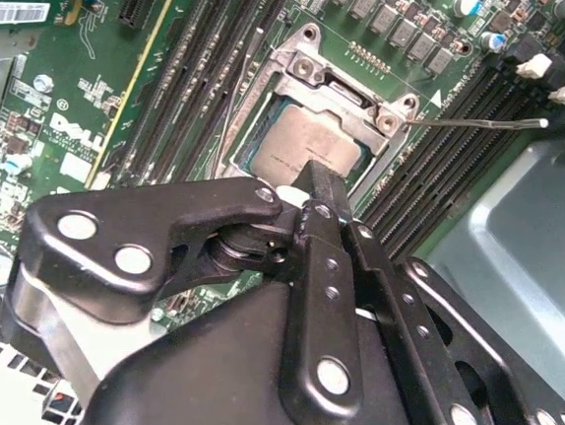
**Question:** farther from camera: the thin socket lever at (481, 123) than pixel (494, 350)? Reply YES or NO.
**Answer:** YES

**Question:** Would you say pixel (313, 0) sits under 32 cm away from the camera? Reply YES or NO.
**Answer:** YES

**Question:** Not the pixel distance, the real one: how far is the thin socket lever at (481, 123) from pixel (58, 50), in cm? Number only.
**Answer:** 18.3

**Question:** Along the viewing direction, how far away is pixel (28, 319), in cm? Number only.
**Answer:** 7.3

